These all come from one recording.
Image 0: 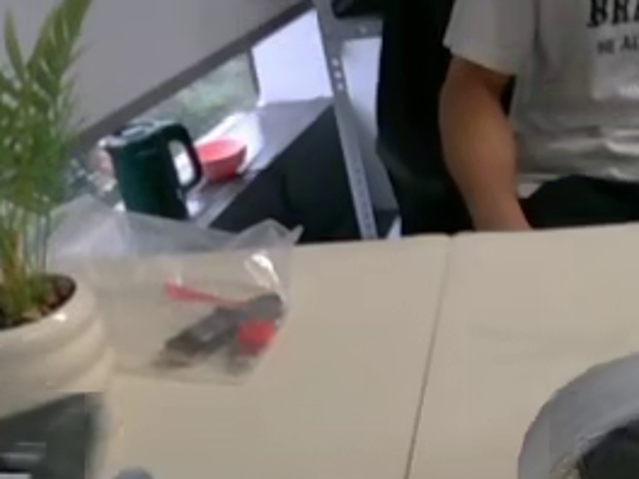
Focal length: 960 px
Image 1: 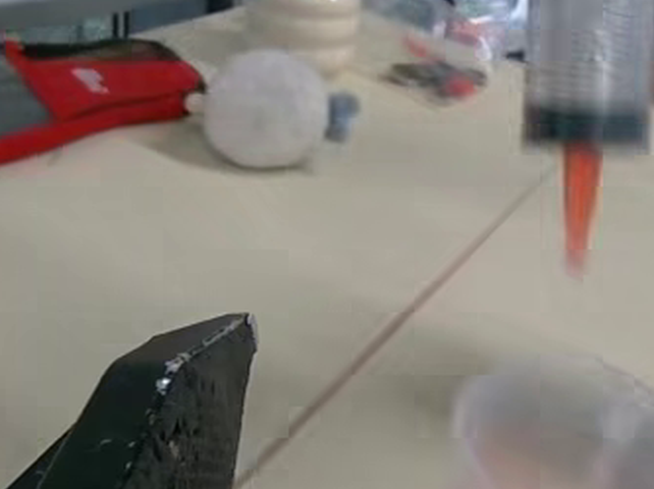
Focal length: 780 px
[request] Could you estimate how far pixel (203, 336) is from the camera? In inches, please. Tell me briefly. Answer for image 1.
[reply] 3.5 inches.
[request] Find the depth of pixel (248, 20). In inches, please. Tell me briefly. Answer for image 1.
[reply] The depth is 25.4 inches.
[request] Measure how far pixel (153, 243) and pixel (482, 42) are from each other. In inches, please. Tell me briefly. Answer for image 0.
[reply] 23.0 inches or so.
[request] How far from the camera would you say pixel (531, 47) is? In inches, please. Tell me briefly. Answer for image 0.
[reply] I'd estimate 45.5 inches.
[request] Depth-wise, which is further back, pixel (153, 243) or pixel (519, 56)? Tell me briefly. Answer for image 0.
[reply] My answer is pixel (519, 56).
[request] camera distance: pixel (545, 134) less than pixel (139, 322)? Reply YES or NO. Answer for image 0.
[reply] NO.
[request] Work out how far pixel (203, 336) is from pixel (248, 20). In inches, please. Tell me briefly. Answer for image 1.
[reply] Close to 23.2 inches.
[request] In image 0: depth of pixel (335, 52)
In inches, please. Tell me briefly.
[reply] It's roughly 65.8 inches from the lens.
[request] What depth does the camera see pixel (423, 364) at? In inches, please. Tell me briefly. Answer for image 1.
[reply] 14.3 inches.
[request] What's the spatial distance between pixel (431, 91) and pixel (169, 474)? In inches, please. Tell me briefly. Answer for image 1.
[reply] Straight line: 24.7 inches.
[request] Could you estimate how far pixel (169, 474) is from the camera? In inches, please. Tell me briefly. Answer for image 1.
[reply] That's 2.8 inches.
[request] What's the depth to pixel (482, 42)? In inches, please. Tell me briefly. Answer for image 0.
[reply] Close to 45.2 inches.
